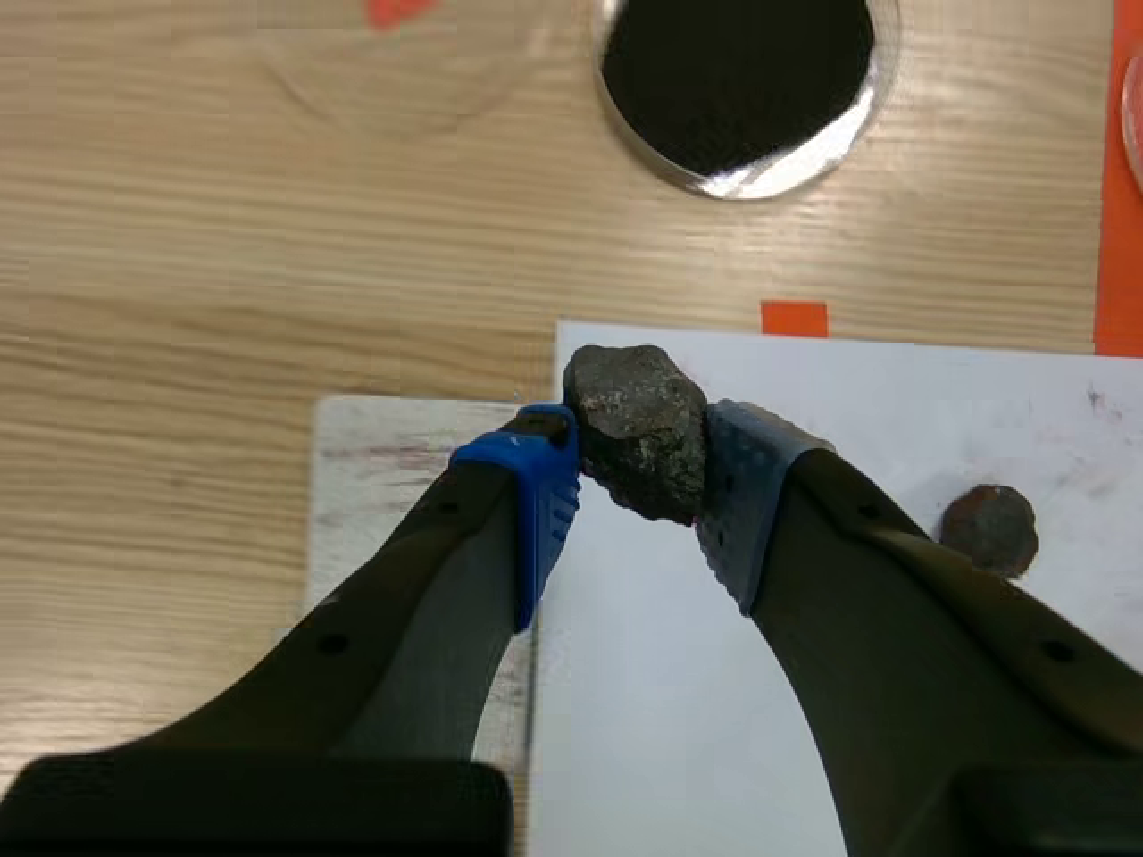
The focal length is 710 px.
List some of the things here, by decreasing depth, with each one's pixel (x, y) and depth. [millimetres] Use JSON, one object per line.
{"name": "clear petri dish", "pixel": [400, 68], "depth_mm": 205}
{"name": "orange tape", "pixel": [777, 316], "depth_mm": 205}
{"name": "black powder dish", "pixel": [713, 88], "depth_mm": 201}
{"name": "clear petri dish", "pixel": [708, 156], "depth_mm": 201}
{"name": "white paper sheet", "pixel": [665, 723], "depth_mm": 201}

